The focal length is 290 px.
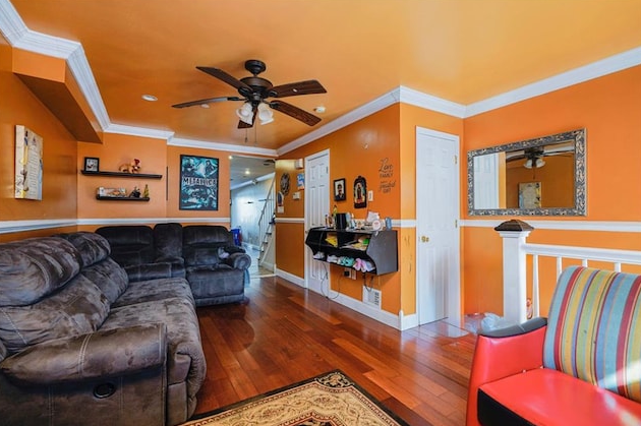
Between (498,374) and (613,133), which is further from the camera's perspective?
(613,133)

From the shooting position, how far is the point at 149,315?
7.23 feet

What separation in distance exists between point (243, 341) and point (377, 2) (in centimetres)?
294

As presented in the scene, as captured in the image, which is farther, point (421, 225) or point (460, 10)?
point (421, 225)

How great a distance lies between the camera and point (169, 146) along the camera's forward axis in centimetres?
491

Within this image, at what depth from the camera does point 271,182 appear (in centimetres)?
837

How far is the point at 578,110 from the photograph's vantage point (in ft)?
8.65

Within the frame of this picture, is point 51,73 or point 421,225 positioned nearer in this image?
point 51,73

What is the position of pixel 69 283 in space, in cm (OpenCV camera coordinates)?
(-171, 48, 198)

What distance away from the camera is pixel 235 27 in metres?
2.02

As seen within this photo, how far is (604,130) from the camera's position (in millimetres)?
2475

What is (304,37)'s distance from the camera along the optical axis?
2128 millimetres

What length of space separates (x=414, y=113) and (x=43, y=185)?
12.2ft

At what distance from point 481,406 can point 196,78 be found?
10.5 feet

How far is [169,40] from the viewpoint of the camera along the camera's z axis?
215 centimetres

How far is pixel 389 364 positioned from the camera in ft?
7.75

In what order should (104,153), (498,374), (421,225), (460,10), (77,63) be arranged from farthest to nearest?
(104,153) → (421,225) → (77,63) → (460,10) → (498,374)

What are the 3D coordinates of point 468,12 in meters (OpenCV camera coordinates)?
(0.97, -1.31, 1.89)

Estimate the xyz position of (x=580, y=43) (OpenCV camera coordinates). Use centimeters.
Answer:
(199, -130, 221)

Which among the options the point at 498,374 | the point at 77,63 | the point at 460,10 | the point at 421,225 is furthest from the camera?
the point at 421,225

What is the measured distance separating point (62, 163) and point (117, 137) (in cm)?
110

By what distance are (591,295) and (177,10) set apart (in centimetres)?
285

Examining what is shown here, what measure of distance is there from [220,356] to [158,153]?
3396mm
